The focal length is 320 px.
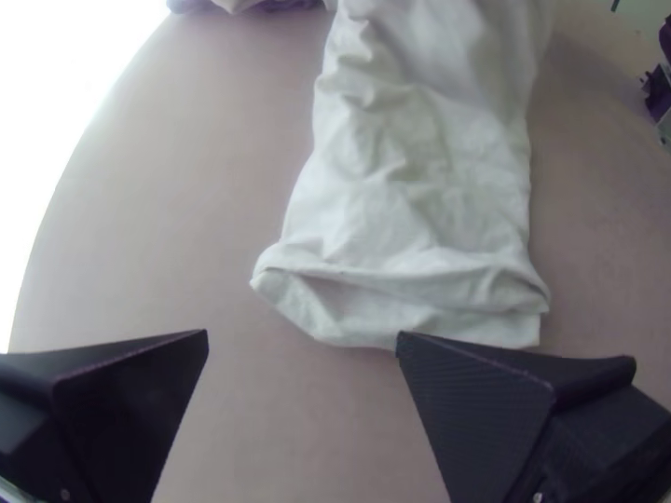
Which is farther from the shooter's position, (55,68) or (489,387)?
(55,68)

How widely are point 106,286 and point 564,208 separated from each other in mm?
365

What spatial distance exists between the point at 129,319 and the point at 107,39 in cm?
46.2

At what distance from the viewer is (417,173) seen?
0.635 feet

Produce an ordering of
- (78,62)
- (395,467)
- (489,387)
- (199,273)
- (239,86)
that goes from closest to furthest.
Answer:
1. (489,387)
2. (395,467)
3. (199,273)
4. (239,86)
5. (78,62)

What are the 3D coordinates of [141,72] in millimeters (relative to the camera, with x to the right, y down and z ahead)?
(-228, -221, 292)

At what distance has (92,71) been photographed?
0.324 m

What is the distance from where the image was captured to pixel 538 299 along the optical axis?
0.162 metres

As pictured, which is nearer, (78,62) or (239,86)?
(239,86)

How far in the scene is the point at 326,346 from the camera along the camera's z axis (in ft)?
0.614

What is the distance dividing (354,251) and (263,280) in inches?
1.96

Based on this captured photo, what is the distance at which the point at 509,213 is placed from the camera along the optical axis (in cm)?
18.7

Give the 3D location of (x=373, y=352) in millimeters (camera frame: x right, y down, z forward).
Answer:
(23, 60, 183)

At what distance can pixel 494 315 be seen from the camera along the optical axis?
0.529 ft

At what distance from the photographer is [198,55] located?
0.280 meters

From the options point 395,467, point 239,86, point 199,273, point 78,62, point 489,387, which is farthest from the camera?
point 78,62

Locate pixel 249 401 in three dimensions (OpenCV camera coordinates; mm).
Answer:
(-53, 95, 183)

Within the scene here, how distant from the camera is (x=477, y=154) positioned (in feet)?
0.658

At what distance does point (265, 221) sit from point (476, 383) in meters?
0.177

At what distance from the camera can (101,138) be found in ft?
0.886

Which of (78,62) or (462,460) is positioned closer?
(462,460)

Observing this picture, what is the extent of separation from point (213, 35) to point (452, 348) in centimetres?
38.0

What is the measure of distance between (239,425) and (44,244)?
0.964 ft
